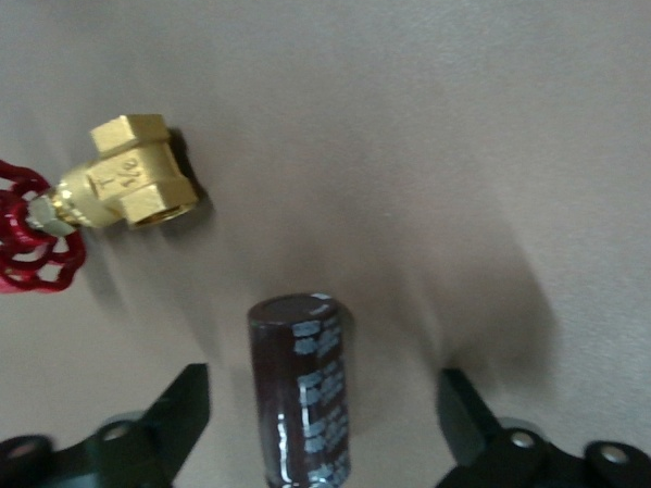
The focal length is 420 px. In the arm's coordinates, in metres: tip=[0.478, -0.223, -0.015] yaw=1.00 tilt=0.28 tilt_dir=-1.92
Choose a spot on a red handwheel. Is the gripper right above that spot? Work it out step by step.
Red handwheel: pixel (28, 244)
Spot straight below the gripper: (324, 391)
Error right in the image ≈ -0.098 m
Error up in the image ≈ 0.062 m
Image right, in the arm's axes = (cos(yaw), sin(yaw)) = (cos(1.00), sin(1.00)) = (0.540, 0.841)
Image up, in the arm's axes = (-sin(yaw), cos(yaw)) = (-0.841, 0.540)
Move = error right × image right + error up × image up = -0.098 × (0.540, 0.841) + 0.062 × (-0.841, 0.540) = (-0.105, -0.049) m
New position = tip + move = (0.478, -0.223) + (-0.105, -0.049) = (0.373, -0.272) m
Distance to move = √((-0.105)² + (-0.049)²) = 0.116 m
Lined up (within 0.02 m)? 0.116 ≥ 0.02, so no
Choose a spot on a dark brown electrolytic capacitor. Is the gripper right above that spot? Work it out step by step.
Dark brown electrolytic capacitor: pixel (302, 386)
Spot straight below the gripper: (324, 391)
Error right in the image ≈ 0.005 m (measured in the arm's xy plane; from this camera angle, the point appears left of the landing spot)
Error up in the image ≈ 0.021 m
Image right, in the arm's axes = (cos(yaw), sin(yaw)) = (cos(1.00), sin(1.00)) = (0.540, 0.841)
Image up, in the arm's axes = (-sin(yaw), cos(yaw)) = (-0.841, 0.540)
Move = error right × image right + error up × image up = 0.005 × (0.540, 0.841) + 0.021 × (-0.841, 0.540) = (-0.015, 0.016) m
New position = tip + move = (0.478, -0.223) + (-0.015, 0.016) = (0.463, -0.207) m
Distance to move = √((-0.015)² + 0.016²) = 0.022 m
Lined up (within 0.02 m)? 0.022 ≥ 0.02, so no
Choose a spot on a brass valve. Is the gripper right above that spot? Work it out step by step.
Brass valve: pixel (129, 174)
Spot straight below the gripper: (324, 391)
Error right in the image ≈ -0.054 m
Error up in the image ≈ 0.086 m
Image right, in the arm's axes = (cos(yaw), sin(yaw)) = (cos(1.00), sin(1.00)) = (0.540, 0.841)
Image up, in the arm's axes = (-sin(yaw), cos(yaw)) = (-0.841, 0.540)
Move = error right × image right + error up × image up = -0.054 × (0.540, 0.841) + 0.086 × (-0.841, 0.540) = (-0.101, 0.001) m
New position = tip + move = (0.478, -0.223) + (-0.101, 0.001) = (0.377, -0.222) m
Distance to move = √((-0.101)² + 0.001²) = 0.101 m
Lined up (within 0.02 m)? 0.101 ≥ 0.02, so no
